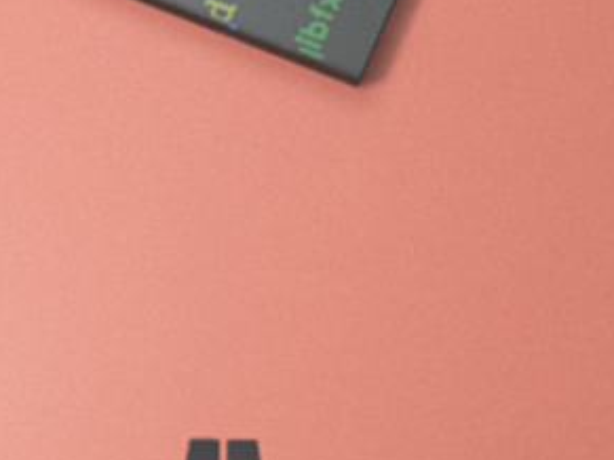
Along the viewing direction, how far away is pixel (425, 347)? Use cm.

36.7 centimetres, roughly.

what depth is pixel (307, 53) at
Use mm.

374 millimetres, roughly.

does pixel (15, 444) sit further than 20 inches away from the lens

No

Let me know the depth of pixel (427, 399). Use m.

Close to 0.363 metres.

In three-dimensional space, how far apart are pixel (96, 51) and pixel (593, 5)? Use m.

I'd say 0.207 metres.

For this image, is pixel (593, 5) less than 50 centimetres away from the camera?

Yes

